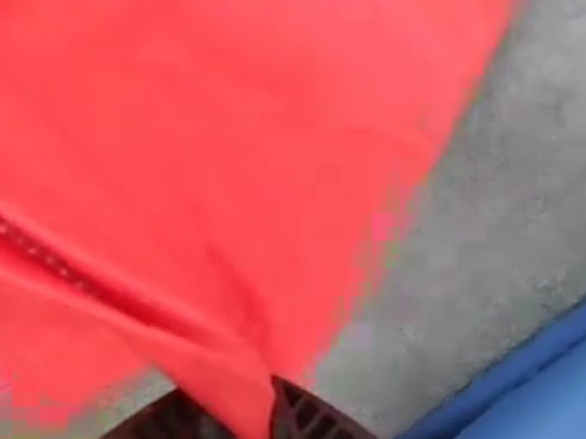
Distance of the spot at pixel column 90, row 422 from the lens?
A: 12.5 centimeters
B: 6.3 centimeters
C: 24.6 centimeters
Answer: C
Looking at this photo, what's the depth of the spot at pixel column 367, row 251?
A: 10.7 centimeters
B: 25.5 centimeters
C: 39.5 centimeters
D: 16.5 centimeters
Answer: B
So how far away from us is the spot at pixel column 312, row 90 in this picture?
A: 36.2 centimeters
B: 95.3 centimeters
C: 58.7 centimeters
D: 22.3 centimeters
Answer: D
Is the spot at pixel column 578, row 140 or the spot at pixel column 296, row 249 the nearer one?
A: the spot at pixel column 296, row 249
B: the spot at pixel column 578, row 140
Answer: A
